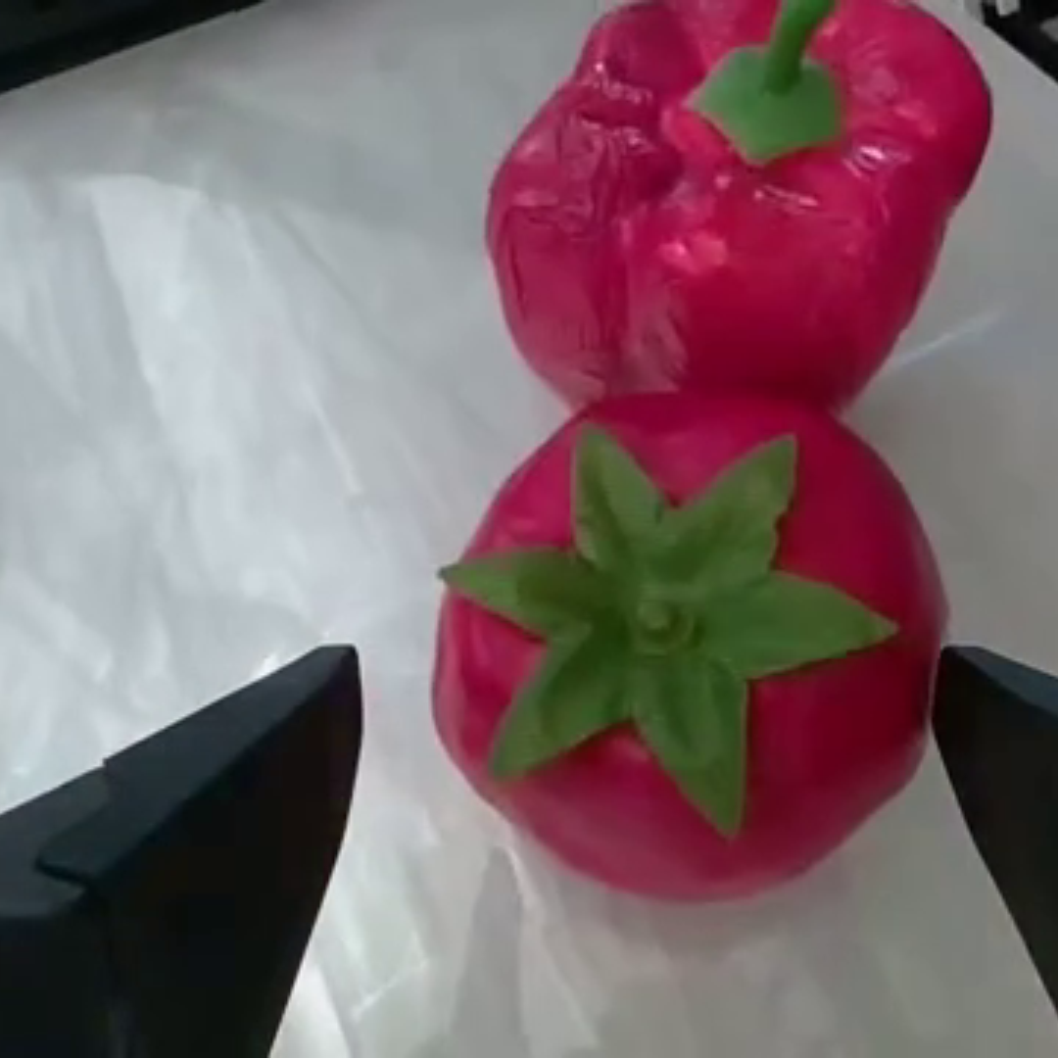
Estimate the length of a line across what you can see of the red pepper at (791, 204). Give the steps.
Physical size ≈ 6.5 cm
Endpoints: (492, 204), (956, 204)
Size in pixels = 956 - 492 = 464 px
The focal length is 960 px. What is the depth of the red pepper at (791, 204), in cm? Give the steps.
Depth = focal length * physical size / size in pixels = 960 * 6.5 / 464 = 13.4 cm
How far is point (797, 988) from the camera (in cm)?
13.8
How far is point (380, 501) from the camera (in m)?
0.186
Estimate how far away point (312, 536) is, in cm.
18.4
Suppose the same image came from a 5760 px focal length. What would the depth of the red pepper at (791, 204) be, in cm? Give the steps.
Depth = focal length * physical size / size in pixels = 5760 * 6.5 / 464 = 80.7 cm
